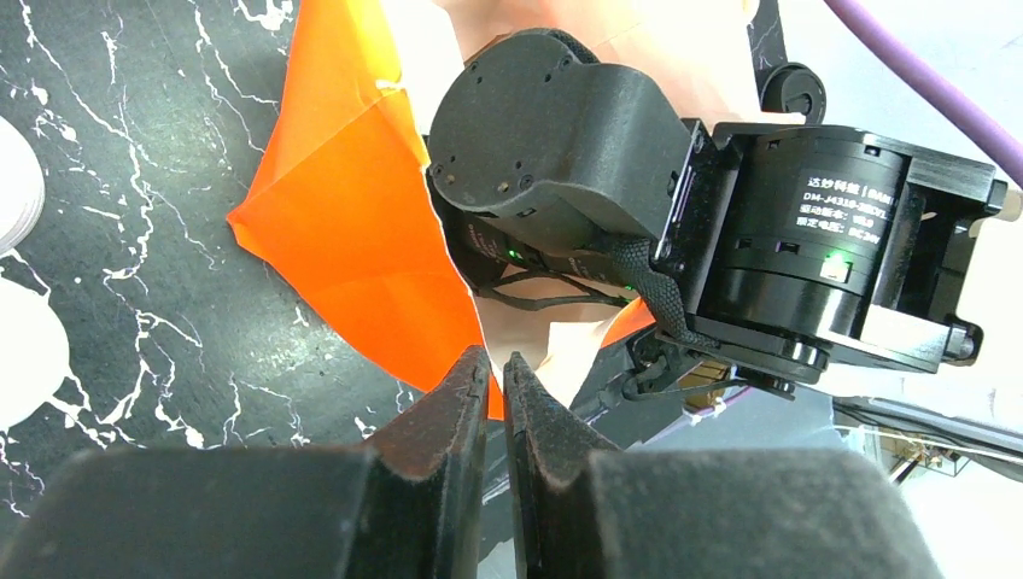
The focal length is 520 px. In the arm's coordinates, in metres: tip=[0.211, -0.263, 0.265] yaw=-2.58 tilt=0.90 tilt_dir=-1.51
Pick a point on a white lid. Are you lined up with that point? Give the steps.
White lid: at (27, 189)
Where the gripper would land if lowered straight down: (311, 283)
Error right in the image ≈ -0.143 m
Error up in the image ≈ 0.058 m
Image right, in the arm's axes = (cos(yaw), sin(yaw)) = (cos(-2.58), sin(-2.58)) = (-0.846, -0.533)
Image up, in the arm's axes = (-sin(yaw), cos(yaw)) = (0.533, -0.846)
Move = error right × image right + error up × image up = -0.143 × (-0.846, -0.533) + 0.058 × (0.533, -0.846) = (0.152, 0.027) m
New position = tip + move = (0.211, -0.263) + (0.152, 0.027) = (0.363, -0.236) m
Distance to move = √(0.152² + 0.027²) = 0.154 m
Lined up (within 0.02 m)? 0.154 ≥ 0.02, so no
